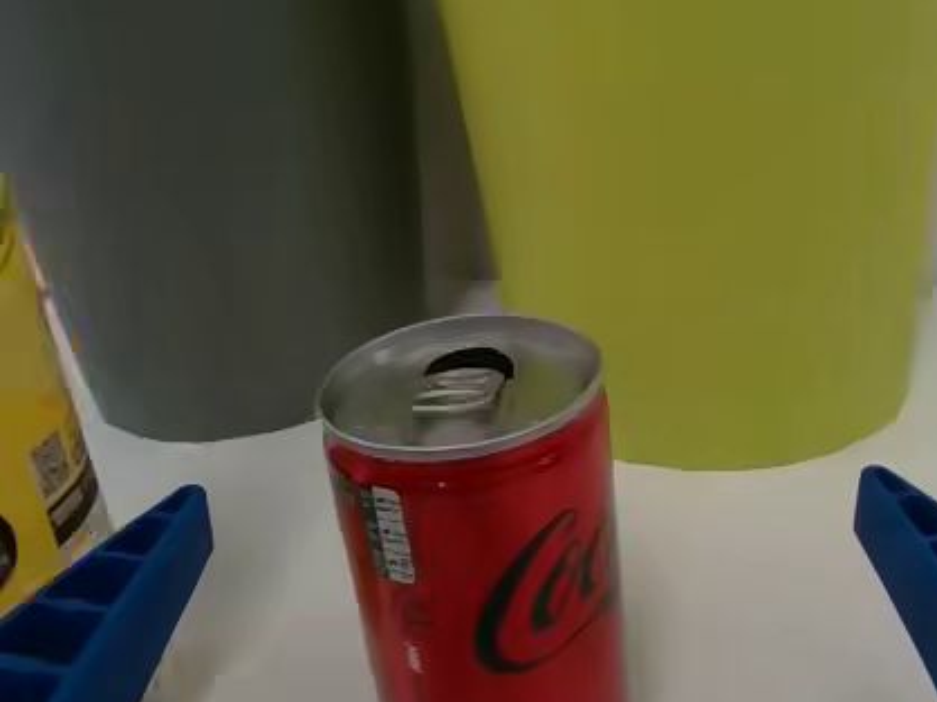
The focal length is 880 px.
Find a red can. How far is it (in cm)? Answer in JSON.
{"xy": [476, 501], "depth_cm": 14.1}
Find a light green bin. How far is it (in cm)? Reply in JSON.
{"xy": [704, 37], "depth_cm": 24.3}
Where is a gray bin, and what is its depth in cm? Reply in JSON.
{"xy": [207, 117], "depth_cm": 30.7}
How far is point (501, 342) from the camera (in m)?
0.178
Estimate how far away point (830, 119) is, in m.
0.256
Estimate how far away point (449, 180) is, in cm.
45.7
